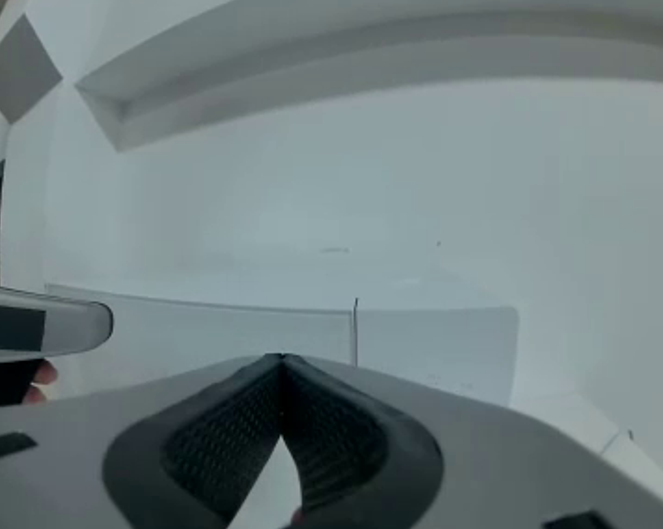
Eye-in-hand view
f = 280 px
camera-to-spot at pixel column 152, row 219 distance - 567mm
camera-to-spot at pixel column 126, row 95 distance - 537mm
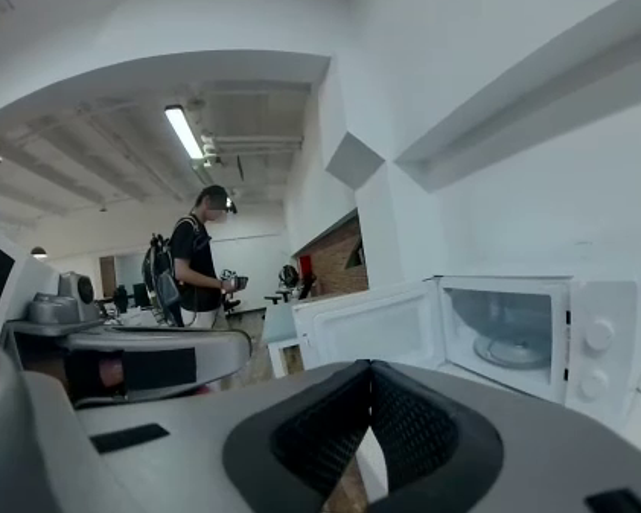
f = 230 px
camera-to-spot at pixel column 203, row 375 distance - 119mm
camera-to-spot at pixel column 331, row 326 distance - 480mm
